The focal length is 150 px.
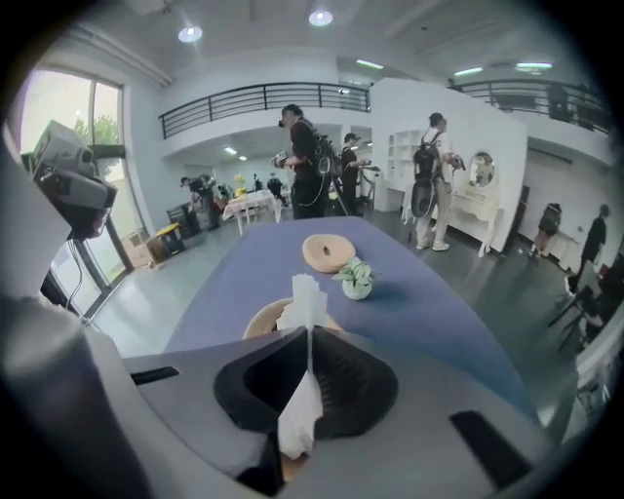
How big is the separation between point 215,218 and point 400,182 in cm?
457.0

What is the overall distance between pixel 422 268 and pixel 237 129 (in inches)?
183.02

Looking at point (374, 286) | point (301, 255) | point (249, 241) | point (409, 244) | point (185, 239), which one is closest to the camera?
point (374, 286)

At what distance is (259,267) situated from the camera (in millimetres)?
449

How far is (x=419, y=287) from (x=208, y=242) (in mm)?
3410

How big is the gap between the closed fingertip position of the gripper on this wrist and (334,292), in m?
0.247

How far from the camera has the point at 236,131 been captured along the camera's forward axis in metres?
2.867

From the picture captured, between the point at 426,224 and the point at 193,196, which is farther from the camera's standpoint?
the point at 193,196

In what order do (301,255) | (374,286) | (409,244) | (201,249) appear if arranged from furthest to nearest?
(201,249) → (409,244) → (301,255) → (374,286)

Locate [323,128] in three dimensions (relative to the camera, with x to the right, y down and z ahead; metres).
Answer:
(0.287, -3.613, 3.474)

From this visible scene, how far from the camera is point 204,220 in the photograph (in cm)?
319.9

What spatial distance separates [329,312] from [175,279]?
2.507 meters

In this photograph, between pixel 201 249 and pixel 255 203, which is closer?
pixel 255 203

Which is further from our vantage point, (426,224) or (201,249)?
(201,249)

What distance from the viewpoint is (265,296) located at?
345 mm

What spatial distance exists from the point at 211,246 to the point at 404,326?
10.295ft

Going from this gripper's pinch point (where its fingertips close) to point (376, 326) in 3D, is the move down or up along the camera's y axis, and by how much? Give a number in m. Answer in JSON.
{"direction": "down", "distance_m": 0.089}

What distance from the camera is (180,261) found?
2107mm

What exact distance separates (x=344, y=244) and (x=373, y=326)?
0.299 m

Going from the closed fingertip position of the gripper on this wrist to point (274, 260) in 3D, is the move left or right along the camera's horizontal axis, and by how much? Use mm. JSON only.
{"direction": "left", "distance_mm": 121}

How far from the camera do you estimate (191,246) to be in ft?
8.575

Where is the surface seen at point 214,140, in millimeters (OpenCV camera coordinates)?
(-2636, -3045, 2949)

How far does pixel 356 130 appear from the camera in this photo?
3.478 metres

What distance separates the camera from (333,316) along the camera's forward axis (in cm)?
28.9

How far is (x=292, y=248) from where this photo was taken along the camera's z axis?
54.2 cm

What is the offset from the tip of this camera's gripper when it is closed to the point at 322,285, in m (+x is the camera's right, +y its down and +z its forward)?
(0.030, 0.026, 0.263)

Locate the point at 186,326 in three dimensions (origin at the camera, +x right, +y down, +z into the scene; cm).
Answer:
(-29.2, 16.9, 25.8)
